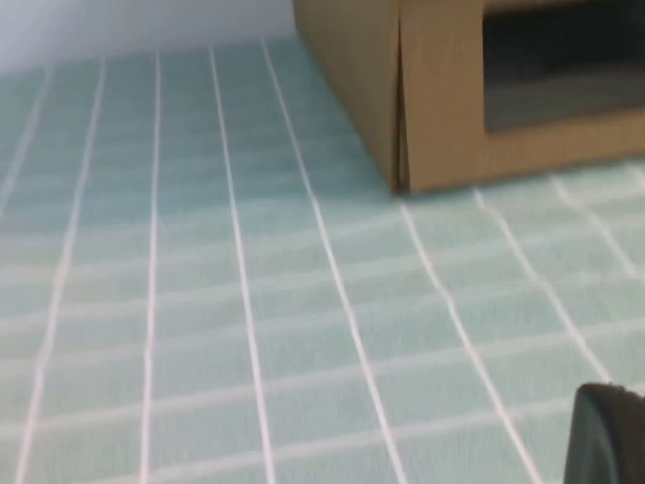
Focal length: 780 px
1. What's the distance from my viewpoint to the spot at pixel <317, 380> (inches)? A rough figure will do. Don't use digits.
thirteen inches
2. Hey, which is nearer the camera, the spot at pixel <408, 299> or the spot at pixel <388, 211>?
the spot at pixel <408, 299>
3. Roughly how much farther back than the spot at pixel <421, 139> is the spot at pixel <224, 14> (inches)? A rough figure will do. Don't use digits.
eleven inches
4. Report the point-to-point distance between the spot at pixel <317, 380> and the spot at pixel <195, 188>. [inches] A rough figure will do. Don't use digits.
eight inches
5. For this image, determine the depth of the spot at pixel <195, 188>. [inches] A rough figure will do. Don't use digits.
nineteen inches
